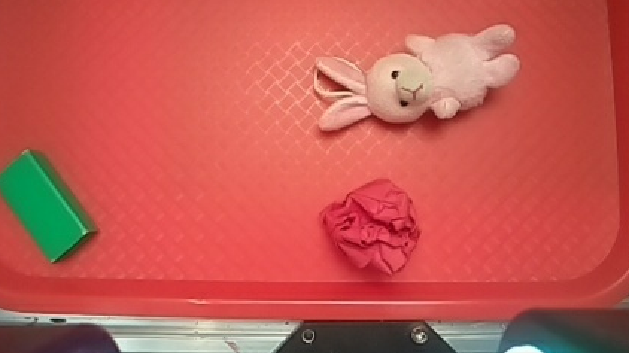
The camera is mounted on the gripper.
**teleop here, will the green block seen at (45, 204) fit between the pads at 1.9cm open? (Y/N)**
N

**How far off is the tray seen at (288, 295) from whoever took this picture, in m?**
Around 0.271m

